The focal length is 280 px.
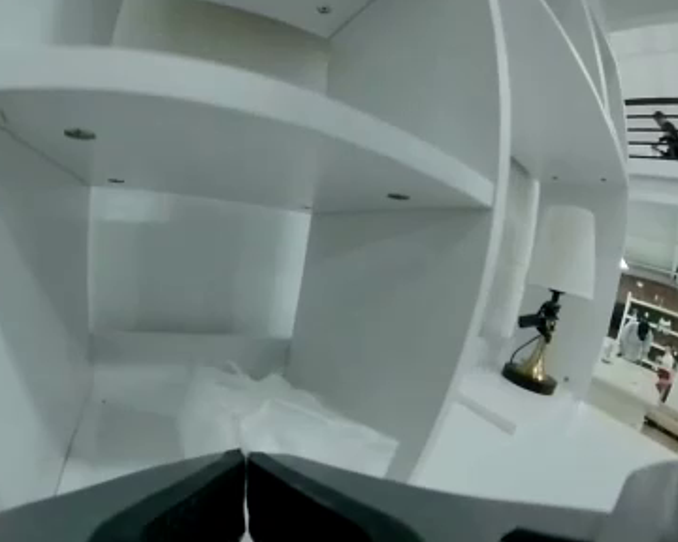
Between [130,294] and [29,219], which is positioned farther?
[130,294]

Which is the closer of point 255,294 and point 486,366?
point 255,294

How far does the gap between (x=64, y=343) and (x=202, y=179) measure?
6.90 inches

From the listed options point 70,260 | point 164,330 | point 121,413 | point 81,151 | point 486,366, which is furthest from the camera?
point 486,366

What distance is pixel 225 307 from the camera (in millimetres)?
354

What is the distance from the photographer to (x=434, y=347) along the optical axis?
0.669ft

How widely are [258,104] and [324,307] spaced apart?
249 mm

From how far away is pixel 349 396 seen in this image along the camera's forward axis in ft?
0.877

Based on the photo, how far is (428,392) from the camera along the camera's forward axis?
200 millimetres

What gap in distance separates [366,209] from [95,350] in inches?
13.03

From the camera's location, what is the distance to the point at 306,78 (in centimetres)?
36.1

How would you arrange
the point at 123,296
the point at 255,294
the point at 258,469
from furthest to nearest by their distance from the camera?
1. the point at 255,294
2. the point at 123,296
3. the point at 258,469

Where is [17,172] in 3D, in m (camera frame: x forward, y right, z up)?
(0.077, -0.144, 0.056)

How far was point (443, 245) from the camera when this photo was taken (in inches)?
8.15

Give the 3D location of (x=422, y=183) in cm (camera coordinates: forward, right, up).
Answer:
(15.6, 4.5, 4.6)

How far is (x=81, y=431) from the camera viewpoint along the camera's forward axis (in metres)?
0.159

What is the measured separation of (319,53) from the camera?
367 millimetres

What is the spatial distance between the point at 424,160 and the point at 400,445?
200 millimetres

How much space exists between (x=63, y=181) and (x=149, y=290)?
0.614 feet

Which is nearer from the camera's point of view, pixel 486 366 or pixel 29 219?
pixel 29 219

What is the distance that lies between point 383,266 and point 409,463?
6.32 inches

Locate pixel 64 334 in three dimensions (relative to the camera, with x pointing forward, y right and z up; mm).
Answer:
(151, -212, -46)

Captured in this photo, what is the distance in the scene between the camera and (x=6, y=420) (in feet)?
0.203
